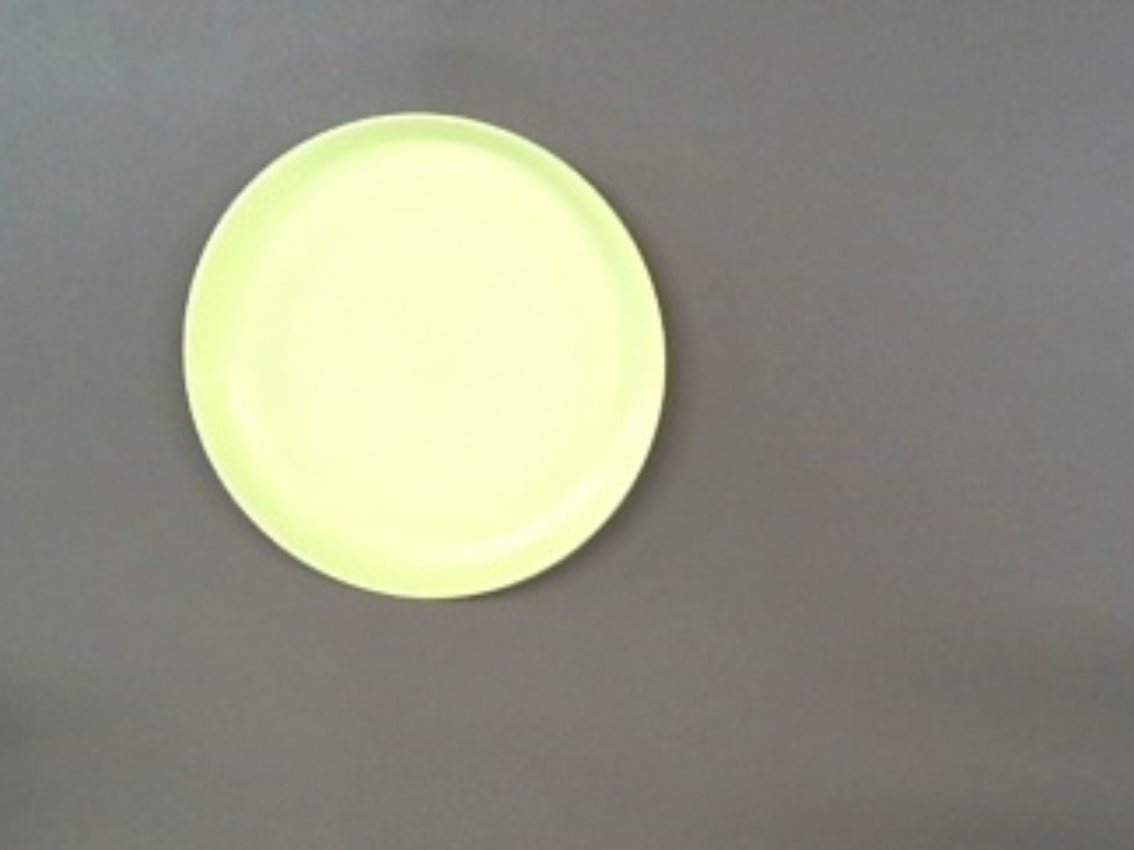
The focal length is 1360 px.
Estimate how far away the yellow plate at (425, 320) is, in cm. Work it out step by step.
Real size ≈ 18.6 cm
Edges: (425, 117), (425, 596)
Size in pixels = 596 - 117 = 479 px
Depth = focal length × real size / size in pixels = 1360 × 18.6 / 479 = 52.8 cm
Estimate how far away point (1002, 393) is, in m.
0.538
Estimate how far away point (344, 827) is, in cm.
57.6
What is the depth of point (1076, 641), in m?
0.556
